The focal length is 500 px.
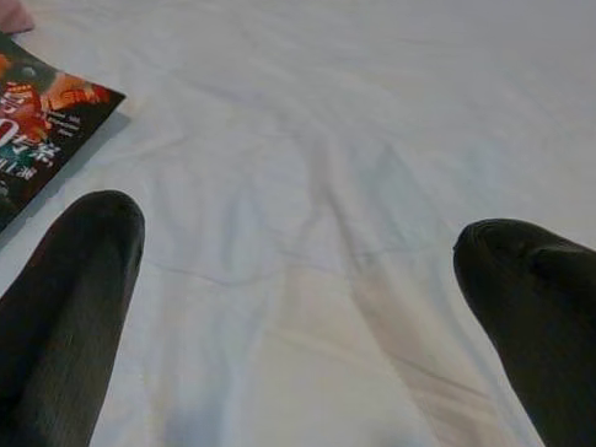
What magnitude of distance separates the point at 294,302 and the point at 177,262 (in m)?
0.063

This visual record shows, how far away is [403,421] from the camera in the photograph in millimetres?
210

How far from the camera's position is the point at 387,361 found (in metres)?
0.226

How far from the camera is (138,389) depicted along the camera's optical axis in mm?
208

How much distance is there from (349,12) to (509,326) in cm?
42.1

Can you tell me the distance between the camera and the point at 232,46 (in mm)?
401

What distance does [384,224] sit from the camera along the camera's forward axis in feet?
0.923

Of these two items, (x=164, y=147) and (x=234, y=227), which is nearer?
(x=234, y=227)

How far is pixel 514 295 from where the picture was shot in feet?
0.282

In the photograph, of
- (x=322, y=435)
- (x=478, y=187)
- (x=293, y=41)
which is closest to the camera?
(x=322, y=435)

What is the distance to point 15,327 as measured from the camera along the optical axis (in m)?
0.060

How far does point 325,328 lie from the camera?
0.234 meters

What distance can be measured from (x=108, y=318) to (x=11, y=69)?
0.304 metres

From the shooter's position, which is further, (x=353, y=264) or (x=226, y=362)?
(x=353, y=264)

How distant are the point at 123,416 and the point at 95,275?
0.487 ft

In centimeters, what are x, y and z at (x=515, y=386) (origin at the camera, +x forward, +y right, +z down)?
(9.1, 3.7, 2.8)

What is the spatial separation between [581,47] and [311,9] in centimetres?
23.6

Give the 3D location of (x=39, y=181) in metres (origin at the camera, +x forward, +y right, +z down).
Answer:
(0.276, -0.148, -0.024)

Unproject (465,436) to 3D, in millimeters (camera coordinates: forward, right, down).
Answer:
(209, 66, 84)

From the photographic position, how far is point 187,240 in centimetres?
26.1

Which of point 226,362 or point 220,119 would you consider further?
point 220,119

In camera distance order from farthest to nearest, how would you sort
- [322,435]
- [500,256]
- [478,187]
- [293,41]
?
[293,41], [478,187], [322,435], [500,256]

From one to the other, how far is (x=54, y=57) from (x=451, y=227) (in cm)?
31.9
